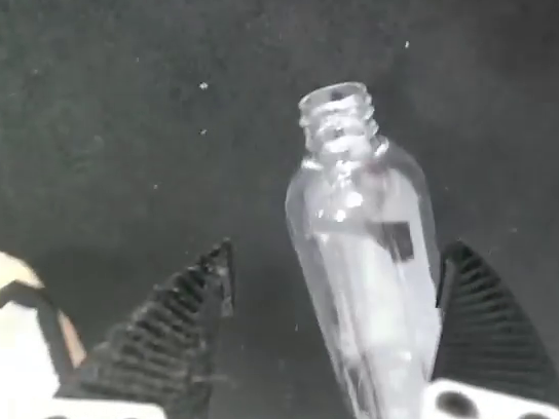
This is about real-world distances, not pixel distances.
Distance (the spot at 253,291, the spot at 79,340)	70 millimetres
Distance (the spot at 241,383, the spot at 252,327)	29 millimetres
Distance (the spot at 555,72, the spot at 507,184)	39 millimetres
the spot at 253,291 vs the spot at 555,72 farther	the spot at 253,291
